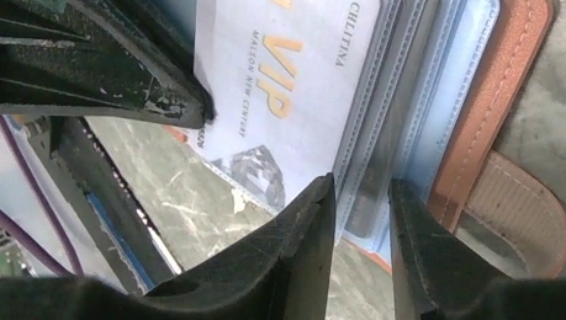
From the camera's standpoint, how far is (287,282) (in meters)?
0.081

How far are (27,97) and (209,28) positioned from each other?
2.37 inches

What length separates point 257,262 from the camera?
0.089 metres

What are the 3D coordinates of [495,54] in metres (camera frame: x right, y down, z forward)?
(0.046, -0.023, 0.110)

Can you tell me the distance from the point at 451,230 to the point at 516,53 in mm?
55

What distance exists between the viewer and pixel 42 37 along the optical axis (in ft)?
0.532

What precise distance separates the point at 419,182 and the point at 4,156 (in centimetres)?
57.4

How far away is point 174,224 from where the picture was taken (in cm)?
31.8

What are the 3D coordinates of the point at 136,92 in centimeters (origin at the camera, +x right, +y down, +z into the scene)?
(-4.4, -2.1, 17.2)

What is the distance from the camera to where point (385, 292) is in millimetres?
186

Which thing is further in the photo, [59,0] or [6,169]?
[6,169]

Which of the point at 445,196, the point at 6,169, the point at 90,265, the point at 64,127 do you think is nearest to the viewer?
the point at 445,196

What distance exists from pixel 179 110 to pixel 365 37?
0.237 ft

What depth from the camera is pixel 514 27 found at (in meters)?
0.104

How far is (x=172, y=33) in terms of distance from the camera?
167mm

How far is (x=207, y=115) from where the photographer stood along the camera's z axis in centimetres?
17.9

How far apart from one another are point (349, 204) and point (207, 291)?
88mm

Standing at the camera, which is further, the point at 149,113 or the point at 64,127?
the point at 64,127

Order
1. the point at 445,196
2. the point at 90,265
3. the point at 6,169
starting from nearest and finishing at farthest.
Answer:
the point at 445,196 < the point at 90,265 < the point at 6,169

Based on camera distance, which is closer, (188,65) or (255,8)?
(255,8)

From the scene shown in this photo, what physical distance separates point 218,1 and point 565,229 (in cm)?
10.9

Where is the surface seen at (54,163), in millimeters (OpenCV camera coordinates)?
(-169, 1, 441)

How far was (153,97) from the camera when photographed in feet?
0.564
